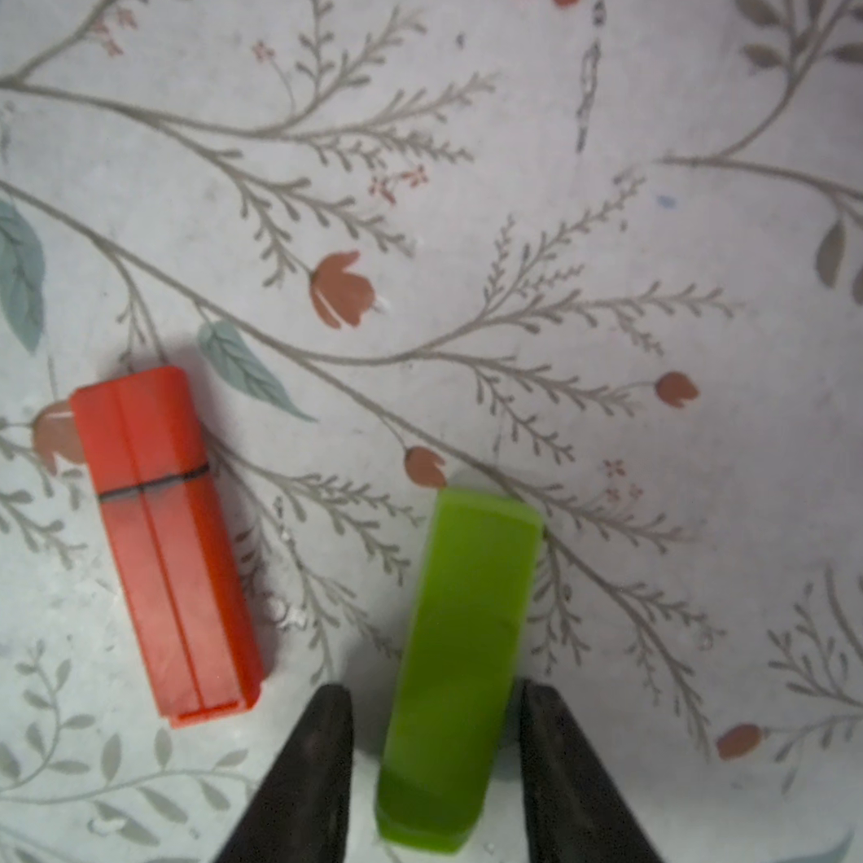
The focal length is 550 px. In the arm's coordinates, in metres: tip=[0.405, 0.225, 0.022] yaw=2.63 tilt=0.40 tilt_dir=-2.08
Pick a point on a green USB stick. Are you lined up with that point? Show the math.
Green USB stick: pixel (477, 576)
Going straight down, the gripper lands at: (439, 721)
Gap right in the image ≈ 0.006 m
Gap up in the image ≈ 0.025 m
Image right, in the arm's axes = (cos(yaw), sin(yaw)) = (cos(2.63), sin(2.63)) = (-0.872, 0.490)
Image up, in the arm's axes = (-sin(yaw), cos(yaw)) = (-0.490, -0.872)
Move = gap right × image right + gap up × image up = 0.006 × (-0.872, 0.490) + 0.025 × (-0.490, -0.872) = (-0.017, -0.019) m
Goal = tip + move = (0.405, 0.225) + (-0.017, -0.019) = (0.388, 0.206) m
Distance to move = √((-0.017)² + (-0.019)²) = 0.025 m
Lined up (within 0.02 m)? 0.025 ≥ 0.02, so no
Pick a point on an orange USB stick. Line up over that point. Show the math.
Orange USB stick: pixel (141, 431)
Going straight down, the gripper lands at: (439, 721)
Gap right in the image ≈ -0.048 m
Gap up in the image ≈ 0.048 m
Image right, in the arm's axes = (cos(yaw), sin(yaw)) = (cos(2.63), sin(2.63)) = (-0.872, 0.490)
Image up, in the arm's axes = (-sin(yaw), cos(yaw)) = (-0.490, -0.872)
Move = gap right × image right + gap up × image up = -0.048 × (-0.872, 0.490) + 0.048 × (-0.490, -0.872) = (0.018, -0.065) m
Goal = tip + move = (0.405, 0.225) + (0.018, -0.065) = (0.423, 0.160) m
Distance to move = √(0.018² + (-0.065)²) = 0.067 m
Lined up already (within 0.02 m)? 0.067 ≥ 0.02, so no
